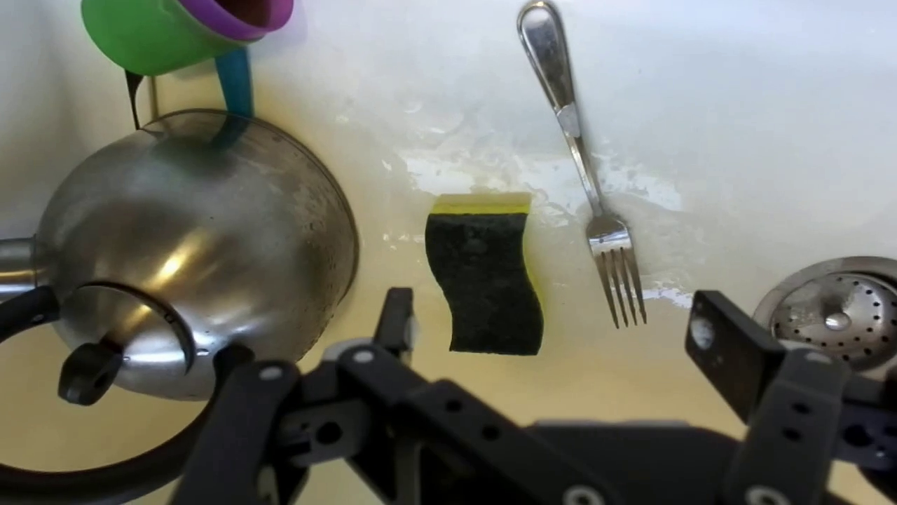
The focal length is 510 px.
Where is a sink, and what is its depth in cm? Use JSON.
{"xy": [743, 113], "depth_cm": 29.1}
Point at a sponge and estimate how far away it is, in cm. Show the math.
Position in the image: (483, 281)
Edges: (475, 193), (491, 352)
Size in pixels = √((491 − 475)² + (352 − 193)²) = 160 px
Actual size ≈ 12.1 cm
Depth = focal length × actual size ÷ size in pixels = 510 × 12.1 ÷ 160 = 38.6 cm
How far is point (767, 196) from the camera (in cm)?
31.1
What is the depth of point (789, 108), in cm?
28.5
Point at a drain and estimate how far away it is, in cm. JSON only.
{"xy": [841, 309], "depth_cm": 34.5}
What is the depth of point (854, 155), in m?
0.29
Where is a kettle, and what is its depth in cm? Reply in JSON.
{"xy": [210, 231], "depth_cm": 28.9}
